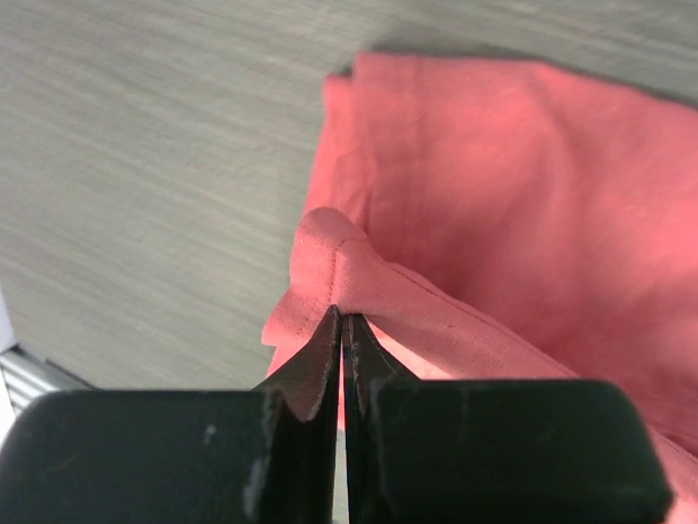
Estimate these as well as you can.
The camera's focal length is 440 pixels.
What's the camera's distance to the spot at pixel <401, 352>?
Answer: Roughly 16.7 centimeters.
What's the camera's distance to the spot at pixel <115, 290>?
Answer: The depth is 30.7 centimeters.
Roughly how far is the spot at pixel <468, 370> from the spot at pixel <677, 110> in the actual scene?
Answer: Roughly 10.6 centimeters.
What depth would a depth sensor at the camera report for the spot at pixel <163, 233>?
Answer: It's roughly 26.1 centimeters from the lens.
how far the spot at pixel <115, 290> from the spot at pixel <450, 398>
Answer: Close to 32.2 centimeters.
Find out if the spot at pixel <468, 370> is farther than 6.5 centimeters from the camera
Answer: Yes.
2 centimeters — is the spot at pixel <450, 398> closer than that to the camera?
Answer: No.
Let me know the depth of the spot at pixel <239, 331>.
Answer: I'd estimate 27.6 centimeters.
